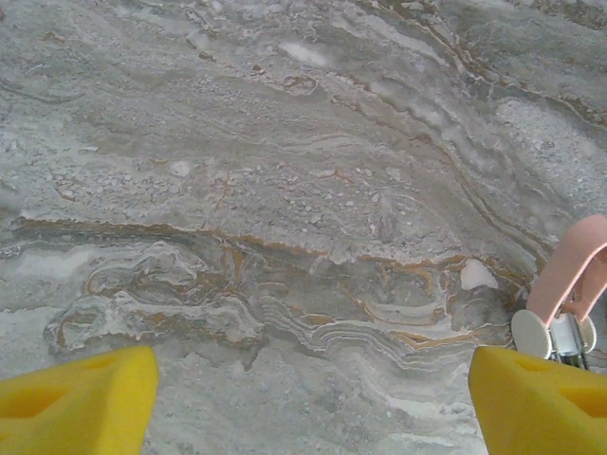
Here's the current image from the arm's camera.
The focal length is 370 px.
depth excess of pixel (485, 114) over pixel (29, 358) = 7.3 cm.
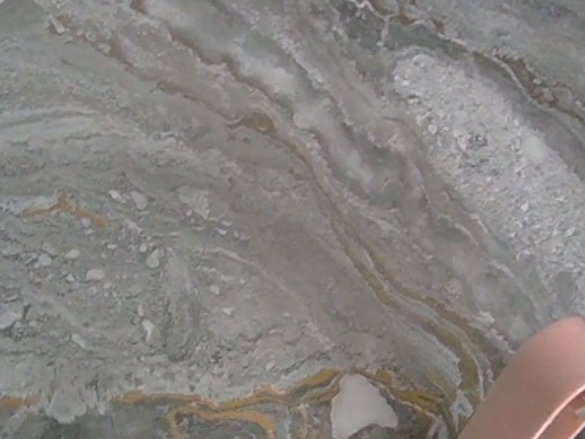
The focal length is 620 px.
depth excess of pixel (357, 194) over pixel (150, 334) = 3.9 cm.
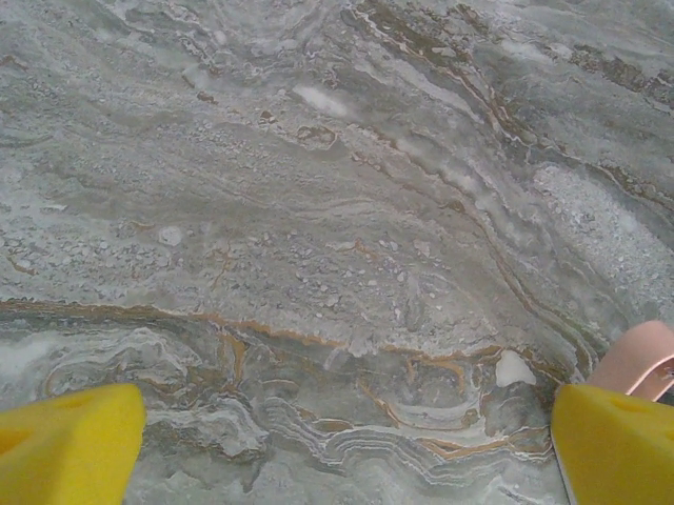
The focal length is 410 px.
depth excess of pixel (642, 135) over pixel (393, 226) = 6.0 cm.
